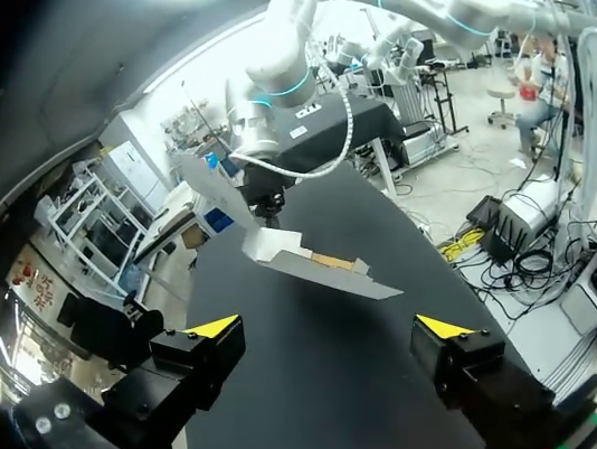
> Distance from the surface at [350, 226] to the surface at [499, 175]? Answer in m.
1.58 meters
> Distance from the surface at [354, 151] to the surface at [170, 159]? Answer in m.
3.74 meters
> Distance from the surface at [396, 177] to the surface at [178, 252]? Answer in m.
2.83 meters
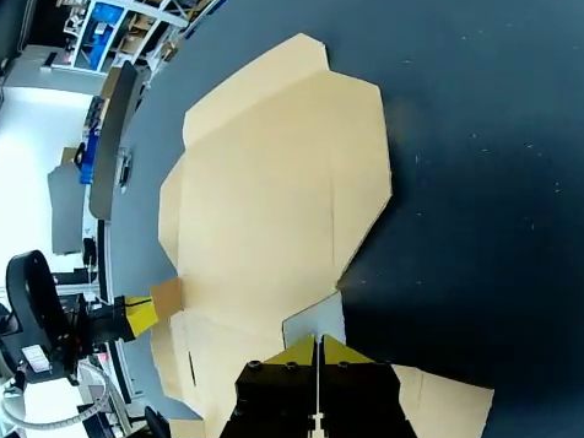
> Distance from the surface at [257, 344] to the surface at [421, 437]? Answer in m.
0.13 meters
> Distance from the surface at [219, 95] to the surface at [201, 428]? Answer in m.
0.37 meters
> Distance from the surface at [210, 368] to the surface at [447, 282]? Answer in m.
0.22 meters
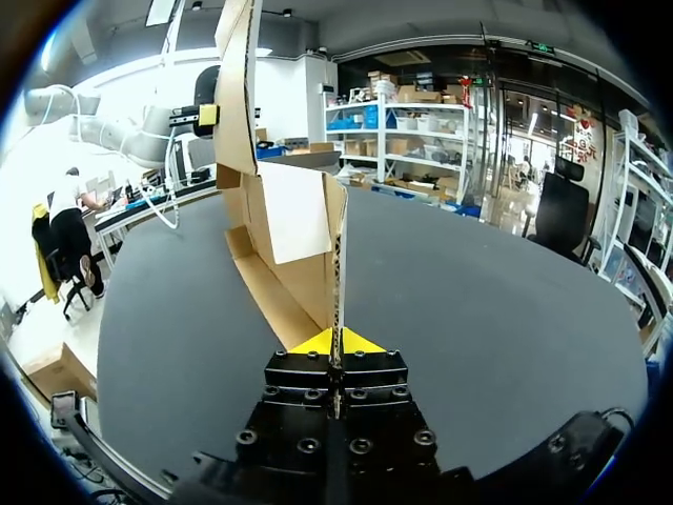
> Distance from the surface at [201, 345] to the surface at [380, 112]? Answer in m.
3.10 meters
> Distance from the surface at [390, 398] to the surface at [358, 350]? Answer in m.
0.03 meters
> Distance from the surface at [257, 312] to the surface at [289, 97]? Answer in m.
3.97 meters
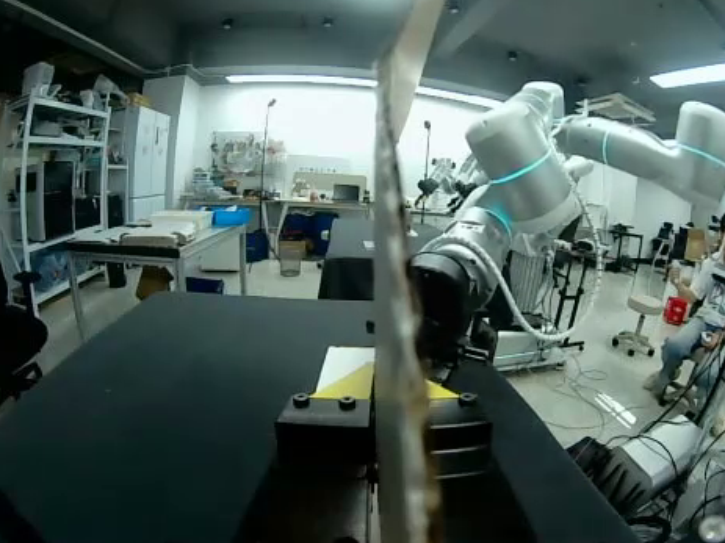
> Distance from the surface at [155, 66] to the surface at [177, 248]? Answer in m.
3.87 meters
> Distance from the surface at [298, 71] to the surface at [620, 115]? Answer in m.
4.38 meters
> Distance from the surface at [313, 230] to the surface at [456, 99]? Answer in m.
2.74 meters
